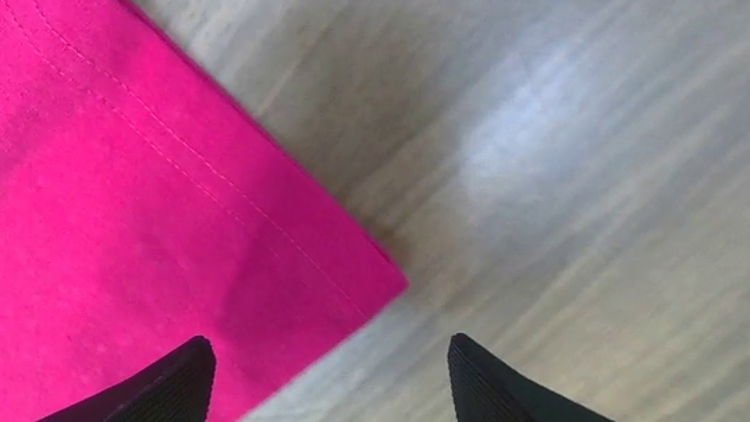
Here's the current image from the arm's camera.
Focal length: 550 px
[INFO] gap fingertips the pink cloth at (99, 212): 2.8 inches
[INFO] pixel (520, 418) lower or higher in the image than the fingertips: lower
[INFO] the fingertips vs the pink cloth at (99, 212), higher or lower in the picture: lower
